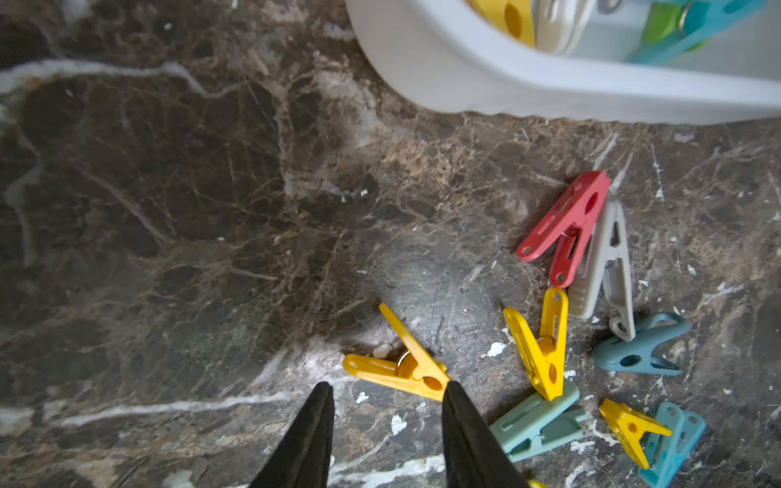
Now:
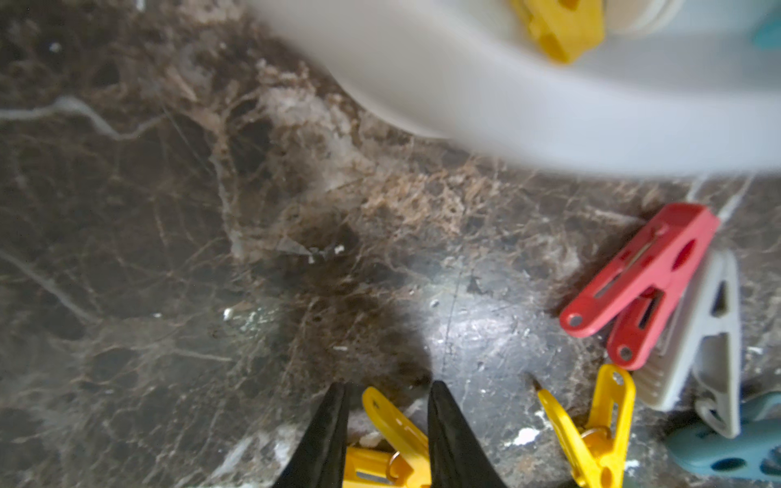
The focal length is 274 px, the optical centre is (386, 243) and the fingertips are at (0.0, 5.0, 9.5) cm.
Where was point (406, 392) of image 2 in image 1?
[409, 309]
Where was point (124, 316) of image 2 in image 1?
[193, 238]
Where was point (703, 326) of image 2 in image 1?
[606, 253]
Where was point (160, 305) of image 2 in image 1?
[224, 230]
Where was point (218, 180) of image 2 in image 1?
[279, 133]
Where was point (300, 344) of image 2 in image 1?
[331, 267]
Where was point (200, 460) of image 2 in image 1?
[243, 369]
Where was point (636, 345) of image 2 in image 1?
[567, 269]
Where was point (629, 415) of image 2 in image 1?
[565, 322]
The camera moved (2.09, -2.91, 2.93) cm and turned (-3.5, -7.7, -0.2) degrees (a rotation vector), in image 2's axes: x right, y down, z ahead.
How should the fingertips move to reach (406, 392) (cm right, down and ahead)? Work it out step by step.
Same point in image 1: (409, 309)
Lens distortion: small
Without the rotation = (409, 309) rotated by (3.5, 7.7, 0.2) degrees = (446, 293)
Parallax in y = 293 − 392 = -99 px
Pixels from centre = 293 − 243 = 50 px
Depth = (focal length × move down − pixels from centre × move ahead) / parallax = (274 × (-2.91) − 50 × 2.93) / (-99) = (-797.34 − 146.5) / (-99) = -943.84 / (-99) = 9.5 cm
Right of the camera ≈ 0.7 cm
Down from the camera ≈ 4.8 cm
Offset = (right, down, depth) − fingertips = (0.7, 4.8, 9.5) − (0.0, 5.0, 9.5) = (0.7, -0.2, 0.0) cm
If I closed now, would that point be between the fingertips? yes
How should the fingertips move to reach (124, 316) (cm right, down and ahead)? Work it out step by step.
Same point in image 1: (193, 238)
Lens distortion: small
Without the rotation = (193, 238) rotated by (3.5, 7.7, 0.2) degrees = (243, 222)
Parallax in x = 243 − 124 = 119 px
Pixels from centre = 243 − 386 = -143 px
Depth = (focal length × move right − pixels from centre × move ahead) / parallax = (274 × 2.09 − (-143) × 2.93) / 119 = (572.66 − (-418.99)) / 119 = 991.65 / 119 = 8.3 cm
Right of the camera = (x − centre x) × depth / focal length = (124 − 386) × 8.3 / 274 = -7.9 cm
Down from the camera = (y − centre y) × depth / focal length = (316 − 243) × 8.3 / 274 = 2.2 cm
Offset = (right, down, depth) − fingertips = (-7.9, 2.2, 8.3) − (0.0, 5.0, 9.5) = (-7.9, -2.8, -1.2) cm
If I closed now, would that point be between the fingertips? no
